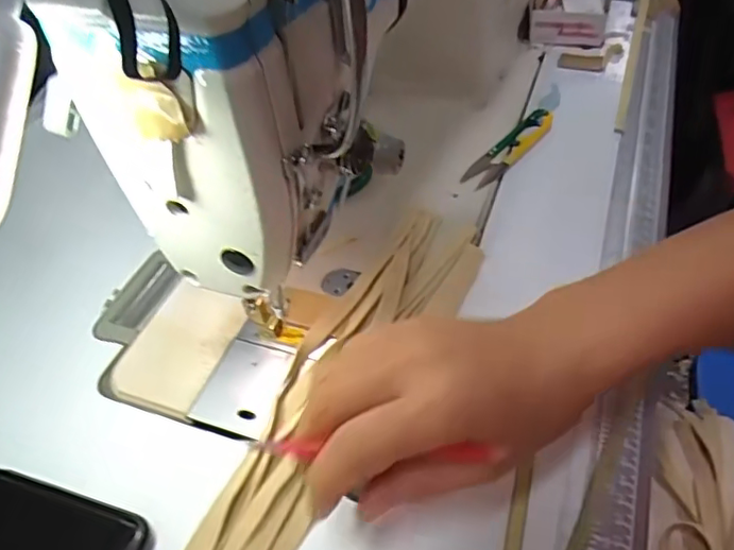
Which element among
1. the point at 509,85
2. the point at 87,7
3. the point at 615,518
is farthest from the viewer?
the point at 509,85

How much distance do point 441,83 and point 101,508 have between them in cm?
38.2

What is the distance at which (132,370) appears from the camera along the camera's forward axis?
37.3 cm

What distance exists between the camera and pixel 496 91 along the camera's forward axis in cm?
54.8

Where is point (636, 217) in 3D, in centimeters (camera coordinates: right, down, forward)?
(18.7, -4.0, 43.2)

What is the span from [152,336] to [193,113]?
0.20 metres

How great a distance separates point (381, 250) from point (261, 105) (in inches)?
7.81

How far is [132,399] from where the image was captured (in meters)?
0.36

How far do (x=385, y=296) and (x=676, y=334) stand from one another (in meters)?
0.16

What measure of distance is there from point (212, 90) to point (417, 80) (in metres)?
0.32

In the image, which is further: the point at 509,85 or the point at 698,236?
the point at 509,85

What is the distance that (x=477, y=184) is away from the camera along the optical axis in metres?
0.45

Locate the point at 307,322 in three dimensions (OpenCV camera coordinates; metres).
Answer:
(-0.035, 0.028, 0.381)

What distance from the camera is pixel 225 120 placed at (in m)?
0.23

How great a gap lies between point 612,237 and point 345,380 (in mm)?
237

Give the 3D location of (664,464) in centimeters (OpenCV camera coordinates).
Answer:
(20.8, 13.2, 44.7)

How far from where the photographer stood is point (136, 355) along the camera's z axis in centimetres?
38.0

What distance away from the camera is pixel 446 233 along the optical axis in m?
0.42

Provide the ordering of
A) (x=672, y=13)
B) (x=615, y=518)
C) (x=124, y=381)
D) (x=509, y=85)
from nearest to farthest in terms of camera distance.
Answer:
1. (x=615, y=518)
2. (x=124, y=381)
3. (x=509, y=85)
4. (x=672, y=13)

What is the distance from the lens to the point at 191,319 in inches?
15.54

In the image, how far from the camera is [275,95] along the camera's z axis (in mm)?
237

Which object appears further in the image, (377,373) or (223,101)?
(377,373)

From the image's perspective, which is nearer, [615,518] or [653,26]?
[615,518]
